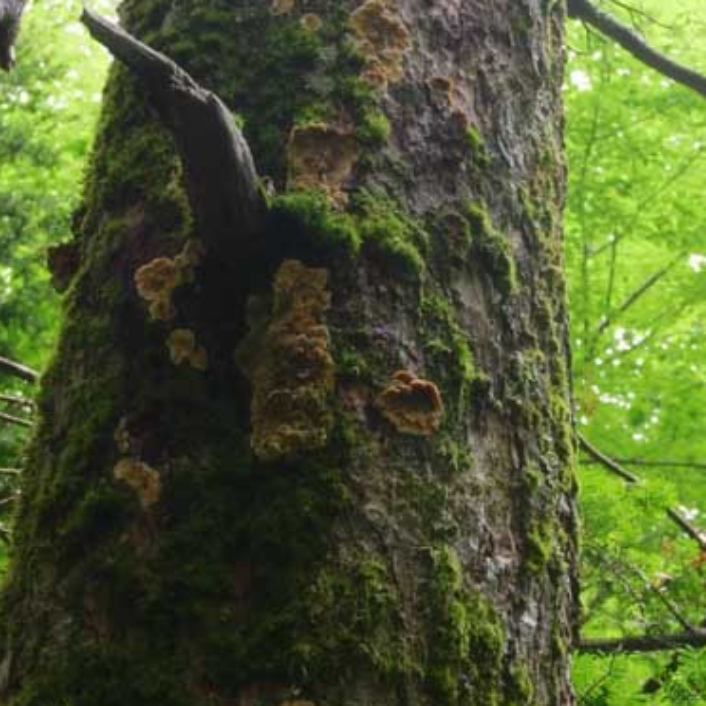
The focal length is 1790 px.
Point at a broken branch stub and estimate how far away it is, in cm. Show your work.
Location: (194, 141)
Opposite edges: (88, 10), (253, 238)
Apparent size = sqrt((253 - 88)^2 + (238 - 10)^2) = 281 px
Real size ≈ 35.3 cm
Depth = focal length * real size / apparent size = 1790 * 35.3 / 281 = 224.9 cm
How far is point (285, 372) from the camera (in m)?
2.360
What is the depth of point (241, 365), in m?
2.383
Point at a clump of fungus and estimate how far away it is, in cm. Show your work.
Location: (291, 363)
Opposite edges: (285, 458), (297, 259)
Apparent size = sqrt((297 - 285)^2 + (458 - 259)^2) = 199 px
Real size ≈ 26.5 cm
Depth = focal length * real size / apparent size = 1790 * 26.5 / 199 = 238.4 cm
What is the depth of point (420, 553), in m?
2.331
